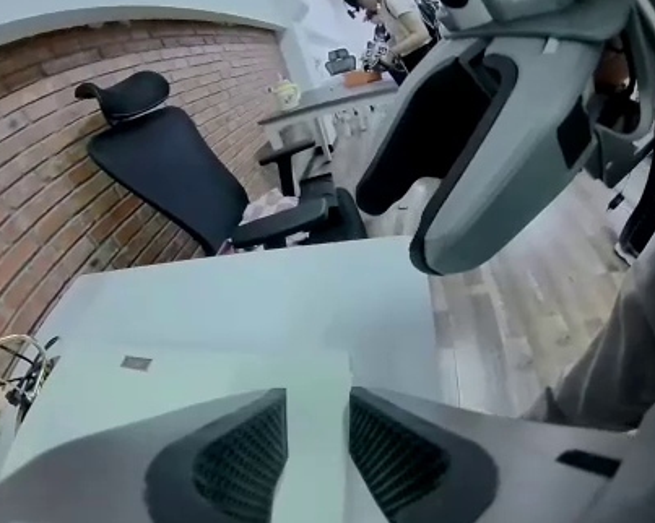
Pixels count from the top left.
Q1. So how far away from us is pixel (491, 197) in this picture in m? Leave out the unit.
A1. 0.065

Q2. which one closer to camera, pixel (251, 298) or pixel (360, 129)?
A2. pixel (251, 298)

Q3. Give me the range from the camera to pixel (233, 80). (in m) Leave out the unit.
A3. 1.258

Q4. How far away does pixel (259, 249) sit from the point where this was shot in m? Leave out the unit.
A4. 0.596

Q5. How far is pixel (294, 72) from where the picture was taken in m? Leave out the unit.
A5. 2.103

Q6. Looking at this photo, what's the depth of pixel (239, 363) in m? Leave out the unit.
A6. 0.133

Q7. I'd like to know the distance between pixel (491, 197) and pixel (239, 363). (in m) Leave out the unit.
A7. 0.145

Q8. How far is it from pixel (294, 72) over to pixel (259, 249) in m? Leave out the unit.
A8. 2.398

